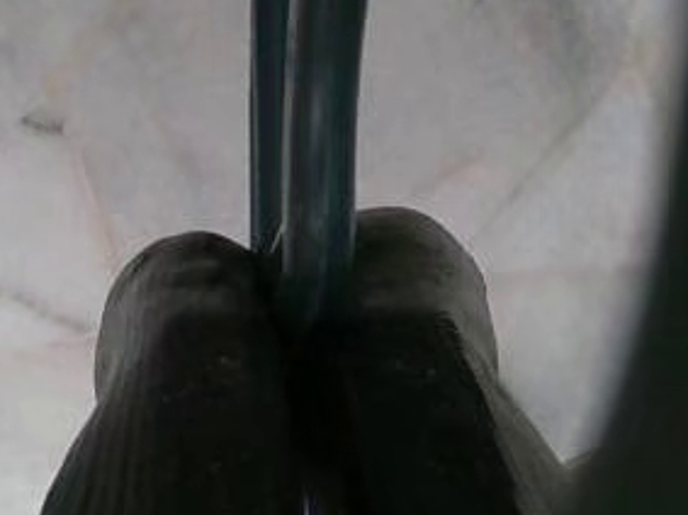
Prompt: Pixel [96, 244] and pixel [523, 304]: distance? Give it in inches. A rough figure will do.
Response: 12 in

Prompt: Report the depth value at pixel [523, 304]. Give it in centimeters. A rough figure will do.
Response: 68 cm

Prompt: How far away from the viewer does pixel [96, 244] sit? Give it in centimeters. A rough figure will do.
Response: 69 cm

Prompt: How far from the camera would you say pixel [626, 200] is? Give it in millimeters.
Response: 688 mm

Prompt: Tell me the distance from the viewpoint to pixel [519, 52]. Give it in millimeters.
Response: 691 mm

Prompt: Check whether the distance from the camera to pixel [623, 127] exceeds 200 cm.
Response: No

